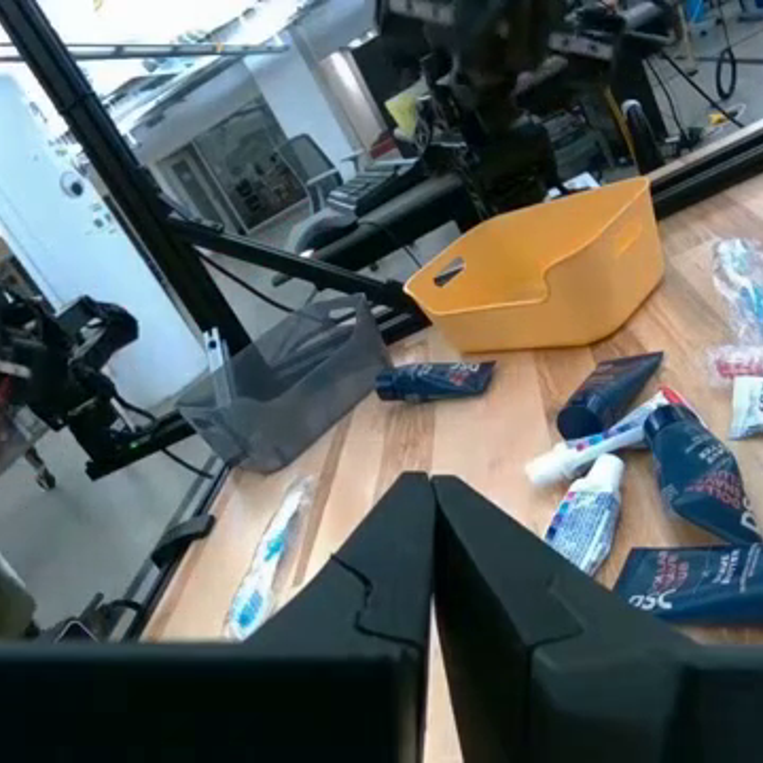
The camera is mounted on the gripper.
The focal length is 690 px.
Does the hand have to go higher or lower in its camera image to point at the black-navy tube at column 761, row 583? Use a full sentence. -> To aim directly at the black-navy tube at column 761, row 583, the end effector must shift, in its own camera frame, down.
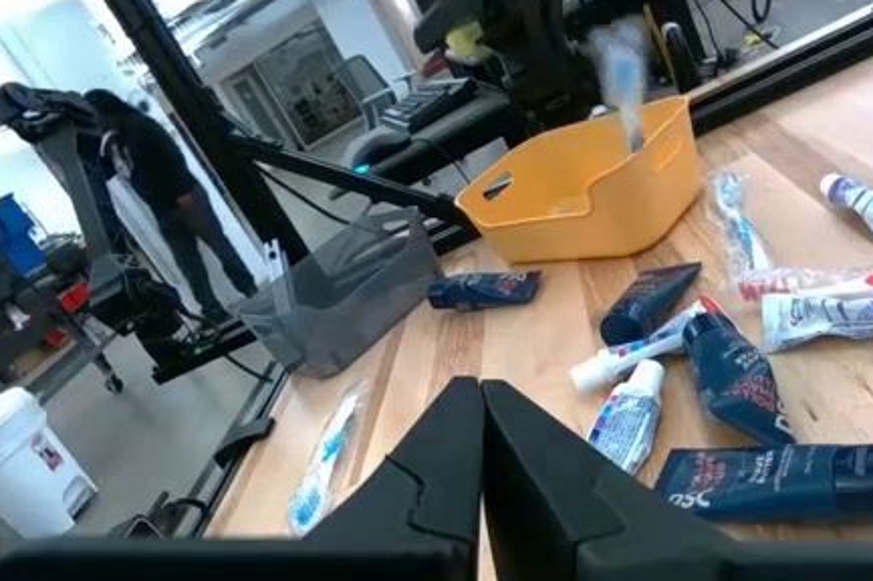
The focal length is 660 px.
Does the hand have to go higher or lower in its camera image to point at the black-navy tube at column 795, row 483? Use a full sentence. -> To aim directly at the black-navy tube at column 795, row 483, the end effector must shift, in its own camera frame, down.
